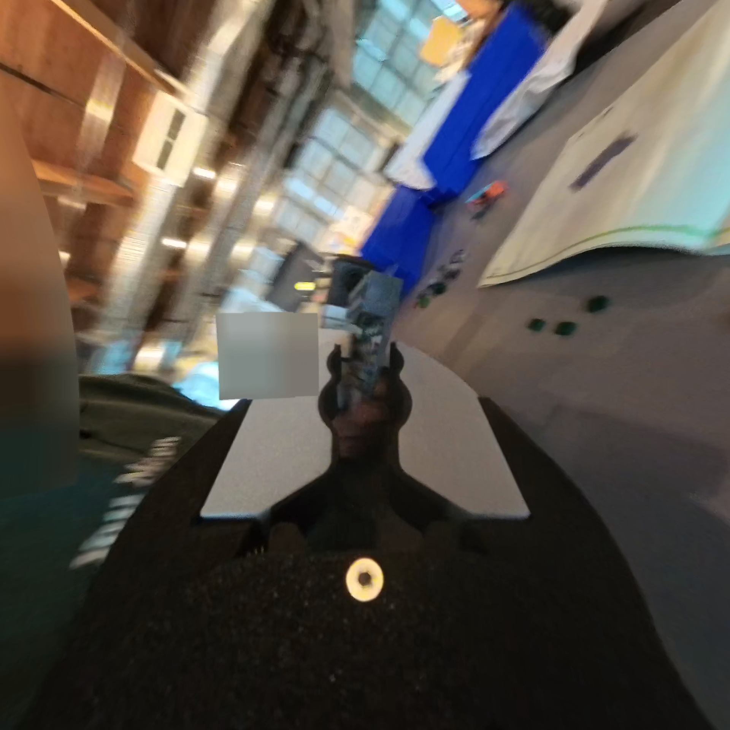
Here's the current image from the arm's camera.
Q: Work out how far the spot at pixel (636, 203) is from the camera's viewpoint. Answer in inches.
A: 6.3 inches.
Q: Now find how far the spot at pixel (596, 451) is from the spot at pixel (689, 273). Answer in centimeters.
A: 9.4 centimeters.
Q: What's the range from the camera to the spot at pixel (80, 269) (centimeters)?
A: 358.8 centimeters.
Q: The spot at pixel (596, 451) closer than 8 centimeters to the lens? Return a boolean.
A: False
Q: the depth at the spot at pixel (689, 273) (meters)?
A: 0.142 meters.
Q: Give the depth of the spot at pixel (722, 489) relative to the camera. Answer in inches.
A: 3.9 inches.
